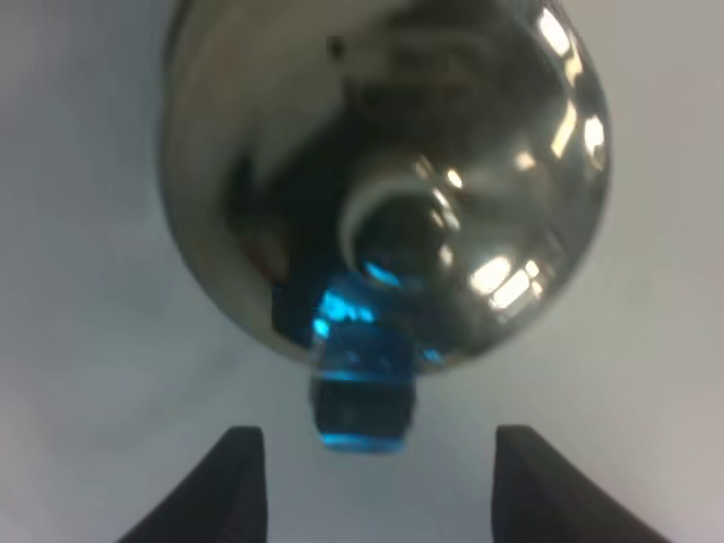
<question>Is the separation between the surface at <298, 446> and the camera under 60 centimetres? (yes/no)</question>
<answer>yes</answer>
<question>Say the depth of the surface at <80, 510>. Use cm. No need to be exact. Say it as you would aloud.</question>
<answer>twenty-eight centimetres</answer>
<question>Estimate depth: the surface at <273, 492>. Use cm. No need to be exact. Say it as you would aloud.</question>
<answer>twenty-nine centimetres</answer>
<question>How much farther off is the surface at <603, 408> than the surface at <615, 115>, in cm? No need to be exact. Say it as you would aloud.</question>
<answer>five centimetres</answer>
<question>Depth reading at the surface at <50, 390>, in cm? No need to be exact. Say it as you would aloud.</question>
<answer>twenty-six centimetres</answer>
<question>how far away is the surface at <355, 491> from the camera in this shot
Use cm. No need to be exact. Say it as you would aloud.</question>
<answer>twenty-nine centimetres</answer>
